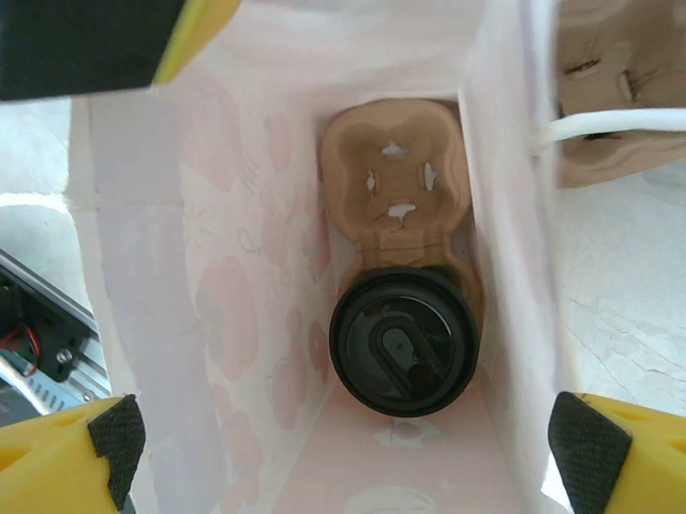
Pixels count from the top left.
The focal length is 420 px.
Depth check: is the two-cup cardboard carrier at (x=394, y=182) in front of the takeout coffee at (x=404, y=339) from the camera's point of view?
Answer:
nope
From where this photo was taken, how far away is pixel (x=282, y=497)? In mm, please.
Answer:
199 millimetres
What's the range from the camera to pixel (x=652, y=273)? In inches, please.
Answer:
12.5 inches
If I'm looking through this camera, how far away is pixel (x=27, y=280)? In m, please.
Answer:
0.445 metres
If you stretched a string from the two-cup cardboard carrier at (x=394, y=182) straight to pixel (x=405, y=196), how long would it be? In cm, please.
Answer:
1.4 centimetres
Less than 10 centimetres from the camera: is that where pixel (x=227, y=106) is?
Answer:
nope
